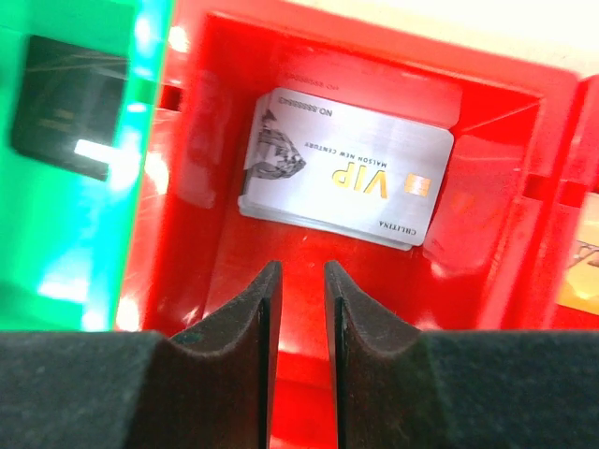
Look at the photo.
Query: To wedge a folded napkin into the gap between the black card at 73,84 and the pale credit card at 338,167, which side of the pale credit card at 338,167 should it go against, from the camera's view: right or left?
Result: left
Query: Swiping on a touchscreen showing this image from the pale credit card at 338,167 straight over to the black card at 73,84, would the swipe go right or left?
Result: left
